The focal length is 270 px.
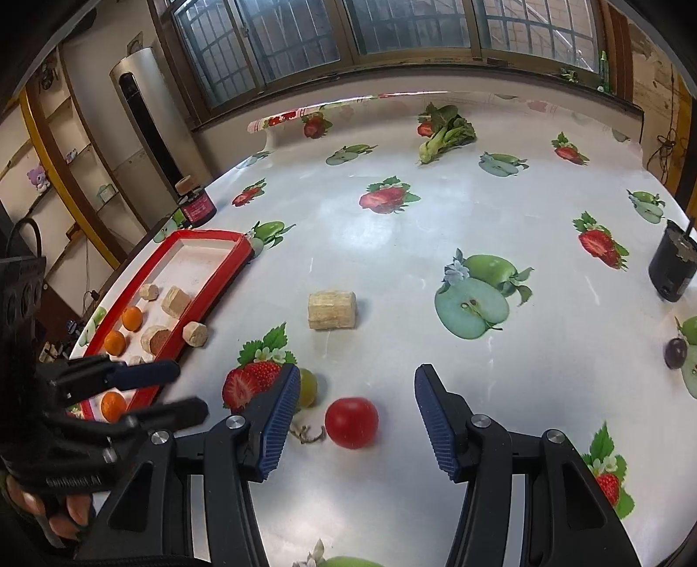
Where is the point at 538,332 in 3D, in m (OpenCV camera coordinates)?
(0.141, 0.034, 0.162)

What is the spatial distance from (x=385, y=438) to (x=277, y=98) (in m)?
1.697

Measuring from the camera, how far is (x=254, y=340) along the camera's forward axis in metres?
0.224

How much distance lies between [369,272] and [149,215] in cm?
224.5

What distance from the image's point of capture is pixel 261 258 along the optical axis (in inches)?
11.84

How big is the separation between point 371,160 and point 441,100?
0.199 metres

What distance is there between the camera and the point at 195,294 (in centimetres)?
29.0

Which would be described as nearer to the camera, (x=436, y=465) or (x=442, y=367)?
(x=436, y=465)

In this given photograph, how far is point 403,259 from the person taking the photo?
24.3cm

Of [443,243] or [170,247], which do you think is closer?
[443,243]

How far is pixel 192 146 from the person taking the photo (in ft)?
5.267

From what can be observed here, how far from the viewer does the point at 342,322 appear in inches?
7.87

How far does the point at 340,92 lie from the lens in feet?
3.667

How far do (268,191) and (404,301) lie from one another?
0.335m

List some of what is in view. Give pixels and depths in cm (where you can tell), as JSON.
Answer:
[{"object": "dark jar", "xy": [198, 204], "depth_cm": 40.8}, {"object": "red tomato", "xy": [351, 421], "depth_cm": 13.6}, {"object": "dark grape", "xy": [674, 352]}, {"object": "tall grey floor-standing air conditioner", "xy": [143, 112]}, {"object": "black cup", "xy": [673, 265]}, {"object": "white tablecloth", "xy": [392, 243], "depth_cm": 26.2}]

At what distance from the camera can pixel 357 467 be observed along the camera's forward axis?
0.138 metres

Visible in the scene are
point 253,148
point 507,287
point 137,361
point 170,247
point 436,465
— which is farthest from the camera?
point 253,148

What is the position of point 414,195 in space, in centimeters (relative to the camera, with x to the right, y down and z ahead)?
(8.0, -10.7, 31.0)
